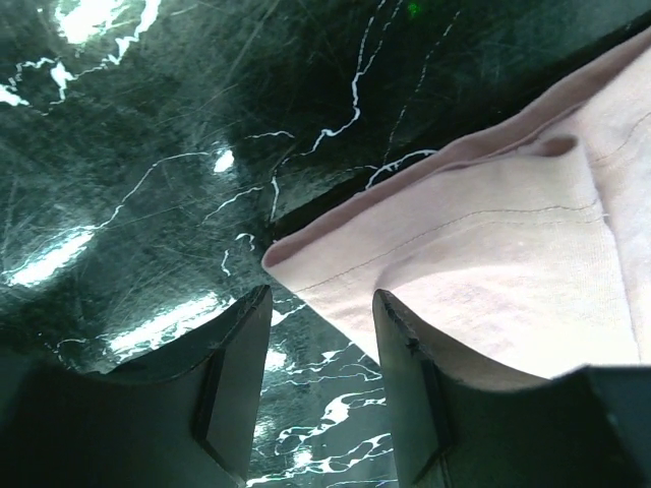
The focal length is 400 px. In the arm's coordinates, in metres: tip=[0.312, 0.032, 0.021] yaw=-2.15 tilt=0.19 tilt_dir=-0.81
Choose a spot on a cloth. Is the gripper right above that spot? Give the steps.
Cloth: pixel (512, 238)
Where the gripper would land: (321, 294)
Offset right in the image ≈ 0.062 m
Offset up in the image ≈ 0.031 m
Image right, in the arm's axes = (cos(yaw), sin(yaw)) = (cos(-2.15), sin(-2.15)) = (-0.547, -0.837)
Image up, in the arm's axes = (-sin(yaw), cos(yaw)) = (0.837, -0.547)
Move = offset right × image right + offset up × image up = 0.062 × (-0.547, -0.837) + 0.031 × (0.837, -0.547) = (-0.008, -0.069) m
New position = tip + move = (0.312, 0.032) + (-0.008, -0.069) = (0.304, -0.037) m
Length of the move = √((-0.008)² + (-0.069)²) = 0.069 m
Lined up (within 0.02 m)? 0.069 ≥ 0.02, so no
